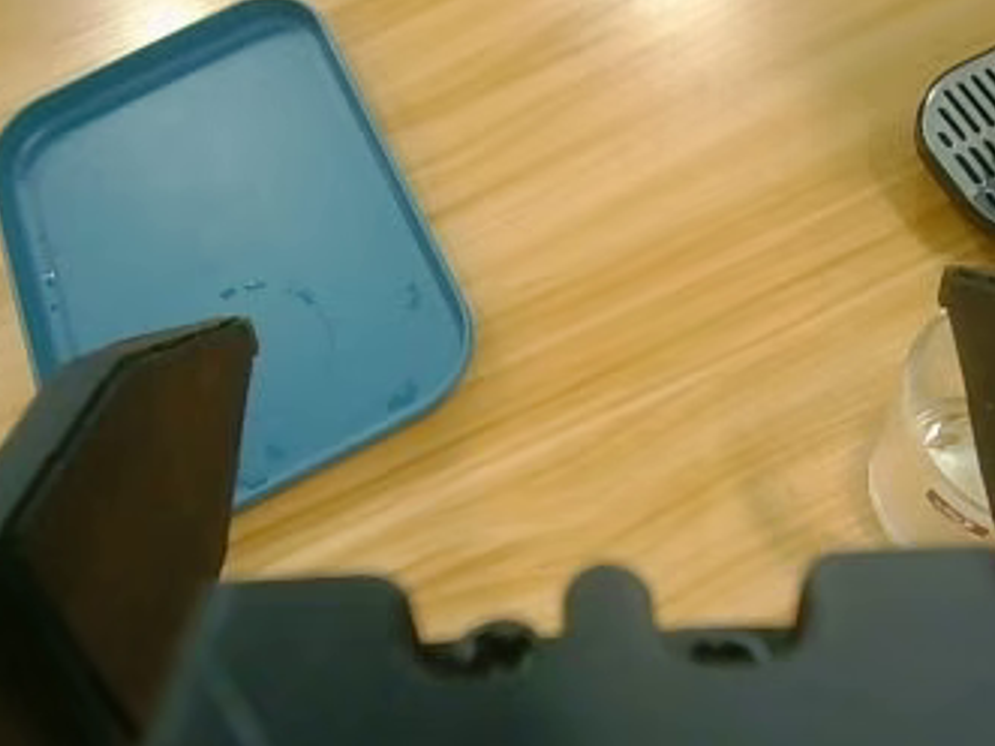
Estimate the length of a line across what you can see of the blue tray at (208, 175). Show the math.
Physical span ≈ 17.0 cm
Edge pixels: (32, 357), (398, 174)
Span in the image = √((398 - 32)² + (357 - 174)²) = 409 px
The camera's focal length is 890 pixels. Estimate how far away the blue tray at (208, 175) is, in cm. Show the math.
Depth = focal length × physical span / span in the image = 890 × 17.0 / 409 = 37.0 cm
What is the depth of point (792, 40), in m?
0.392
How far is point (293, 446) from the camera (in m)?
0.348
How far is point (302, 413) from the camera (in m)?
0.353
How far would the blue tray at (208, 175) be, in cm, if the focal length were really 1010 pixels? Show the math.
Depth = focal length × physical span / span in the image = 1010 × 17.0 / 409 = 42.0 cm
